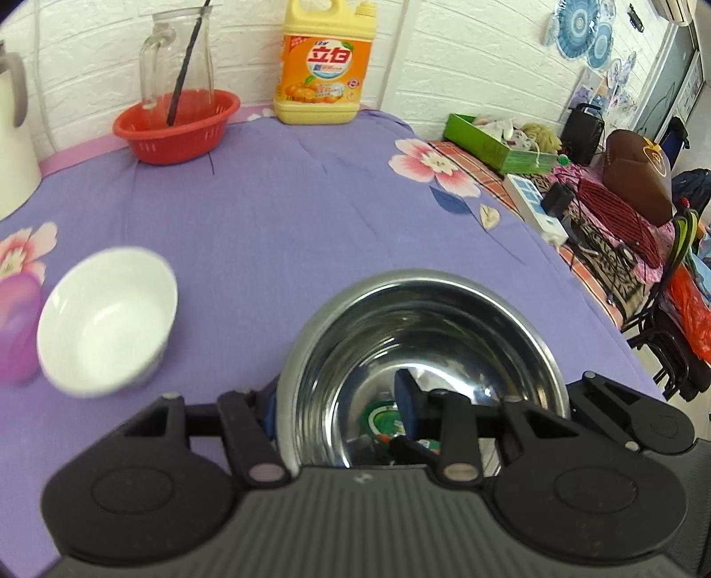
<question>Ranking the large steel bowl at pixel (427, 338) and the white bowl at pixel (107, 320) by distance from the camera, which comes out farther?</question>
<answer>white bowl</answer>
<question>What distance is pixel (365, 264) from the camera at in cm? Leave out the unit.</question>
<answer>30.2</answer>
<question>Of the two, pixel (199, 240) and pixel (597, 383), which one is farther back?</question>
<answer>pixel (199, 240)</answer>
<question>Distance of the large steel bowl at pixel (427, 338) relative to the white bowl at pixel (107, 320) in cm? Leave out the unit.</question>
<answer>22.6</answer>
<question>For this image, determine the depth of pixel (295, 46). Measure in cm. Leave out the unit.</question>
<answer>37.1</answer>
